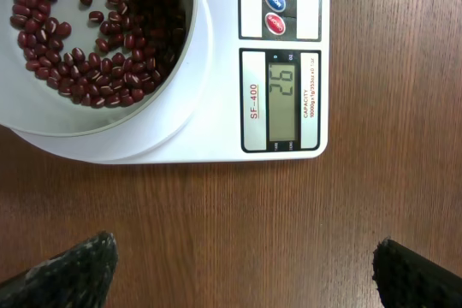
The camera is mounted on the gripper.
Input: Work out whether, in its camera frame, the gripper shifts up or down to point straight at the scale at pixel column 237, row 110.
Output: Up in the wrist-cam view.
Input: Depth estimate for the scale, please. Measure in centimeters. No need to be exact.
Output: Maybe 18 centimetres.
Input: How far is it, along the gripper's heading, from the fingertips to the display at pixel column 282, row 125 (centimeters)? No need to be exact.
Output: Around 11 centimetres to go.
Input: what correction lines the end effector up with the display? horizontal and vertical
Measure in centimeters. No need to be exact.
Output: Go 2 centimetres to the right and 1 centimetre up.
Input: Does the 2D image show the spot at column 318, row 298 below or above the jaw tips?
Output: The spot at column 318, row 298 appears below the jaw tips in the 2D image.
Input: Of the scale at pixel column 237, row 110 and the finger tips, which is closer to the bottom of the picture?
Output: The finger tips are nearer the bottom of the picture than the scale at pixel column 237, row 110.
